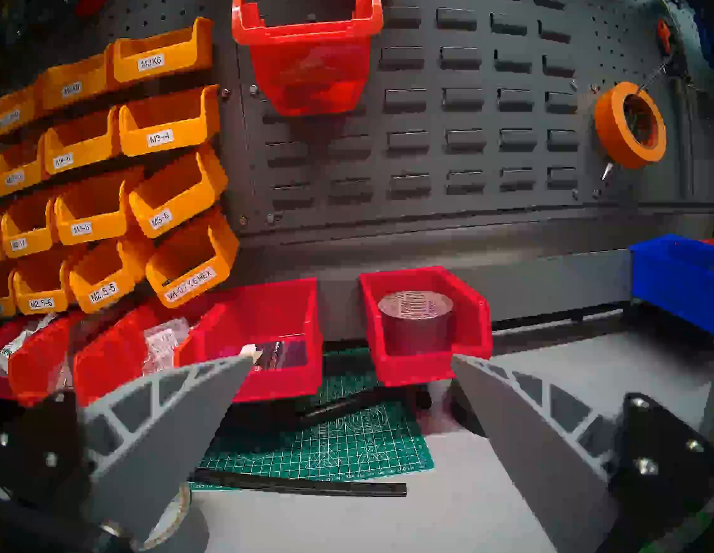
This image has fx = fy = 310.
<question>Tell me which of the red tool box near (423, 330) and the spot at pixel (505, 136) sits nearer to the lens.</question>
<answer>The red tool box near (423, 330).</answer>
<question>How far back from the lens is the spot at pixel (581, 183)?</question>
<answer>Around 0.401 metres.</answer>
<question>I want to know how far the spot at pixel (575, 14) is from the camera.</question>
<answer>Around 0.333 metres.</answer>
<question>Could you work out the distance between the spot at pixel (505, 136) and the spot at pixel (81, 138)?</question>
<answer>Around 0.531 metres.</answer>
<question>What's the range from the camera to the spot at pixel (81, 138)?</question>
<answer>Around 0.303 metres.</answer>
<question>Depth estimate for the spot at pixel (289, 242), please.</question>
<answer>Around 0.392 metres.</answer>
